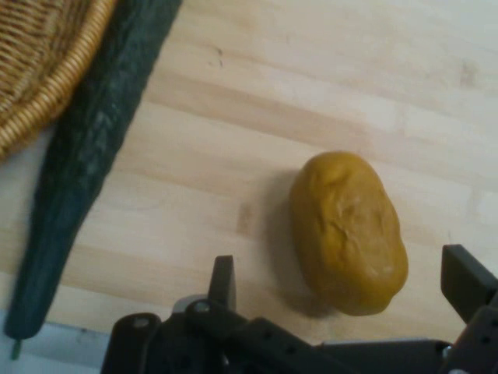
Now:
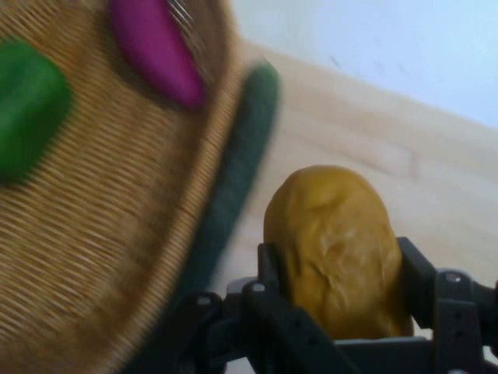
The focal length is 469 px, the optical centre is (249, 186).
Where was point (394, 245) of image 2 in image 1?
moved
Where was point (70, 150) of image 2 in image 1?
out of view
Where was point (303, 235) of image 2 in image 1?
moved
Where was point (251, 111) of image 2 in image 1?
out of view
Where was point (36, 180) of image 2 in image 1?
out of view
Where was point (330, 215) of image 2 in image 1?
moved
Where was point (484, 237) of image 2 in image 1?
[430, 20]
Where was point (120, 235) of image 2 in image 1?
[44, 33]
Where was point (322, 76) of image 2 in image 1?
out of view
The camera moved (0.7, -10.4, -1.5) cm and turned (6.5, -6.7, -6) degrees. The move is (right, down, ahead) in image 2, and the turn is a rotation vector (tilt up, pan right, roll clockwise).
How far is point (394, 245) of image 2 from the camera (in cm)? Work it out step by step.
In image 1: it moved, so can't triangulate
Depth by eye ≈ 16.7 cm
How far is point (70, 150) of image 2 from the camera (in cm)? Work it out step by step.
In image 1: out of view, so can't triangulate
Depth by eye ≈ 34.3 cm
